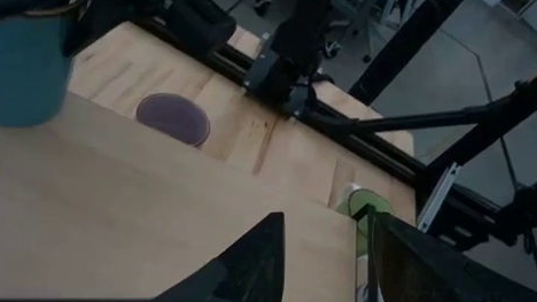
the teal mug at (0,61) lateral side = left
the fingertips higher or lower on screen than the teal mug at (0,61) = lower
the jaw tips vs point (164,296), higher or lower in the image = higher
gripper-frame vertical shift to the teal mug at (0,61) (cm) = 3.9 up
